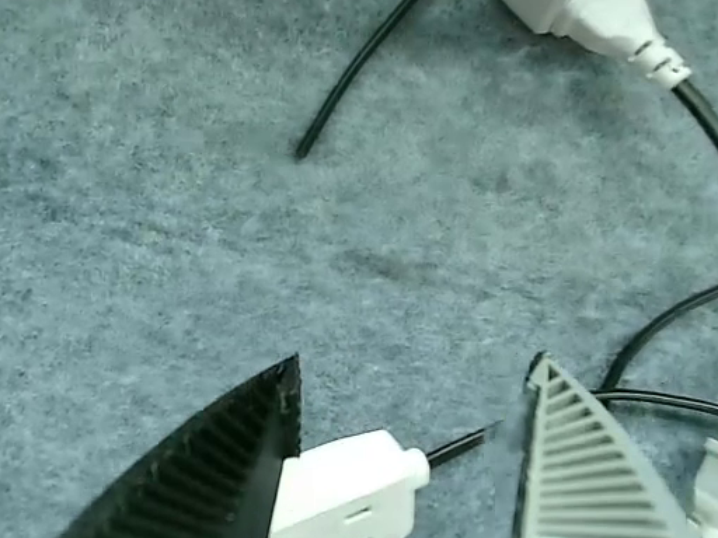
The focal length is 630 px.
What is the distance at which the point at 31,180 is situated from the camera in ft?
0.575

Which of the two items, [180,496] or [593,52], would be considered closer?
[180,496]

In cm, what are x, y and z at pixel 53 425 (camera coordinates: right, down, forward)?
(-8.5, 4.3, 17.2)

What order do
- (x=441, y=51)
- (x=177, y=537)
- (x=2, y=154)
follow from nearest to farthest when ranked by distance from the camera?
(x=177, y=537) → (x=2, y=154) → (x=441, y=51)

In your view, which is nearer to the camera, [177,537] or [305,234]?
[177,537]

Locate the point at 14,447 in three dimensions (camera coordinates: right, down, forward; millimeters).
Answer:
(-95, 49, 170)

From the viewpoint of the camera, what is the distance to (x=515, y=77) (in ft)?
0.651

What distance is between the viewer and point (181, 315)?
0.179m

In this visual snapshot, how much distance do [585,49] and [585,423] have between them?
13.9 cm

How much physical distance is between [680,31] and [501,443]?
0.142m

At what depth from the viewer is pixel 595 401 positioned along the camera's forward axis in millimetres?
112

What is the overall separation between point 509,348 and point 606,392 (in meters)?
0.032

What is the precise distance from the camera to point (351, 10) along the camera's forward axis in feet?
0.630

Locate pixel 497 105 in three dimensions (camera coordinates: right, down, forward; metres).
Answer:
(0.042, -0.050, 0.197)

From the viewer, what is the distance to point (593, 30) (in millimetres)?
187

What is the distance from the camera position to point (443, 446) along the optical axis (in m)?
0.187

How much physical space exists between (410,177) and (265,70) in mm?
53

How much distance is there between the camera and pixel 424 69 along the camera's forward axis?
19.4cm

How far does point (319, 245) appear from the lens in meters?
0.186

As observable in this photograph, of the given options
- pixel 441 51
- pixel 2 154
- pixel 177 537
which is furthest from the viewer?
pixel 441 51

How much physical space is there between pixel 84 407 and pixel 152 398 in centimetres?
1.8

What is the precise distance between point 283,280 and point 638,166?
116 mm
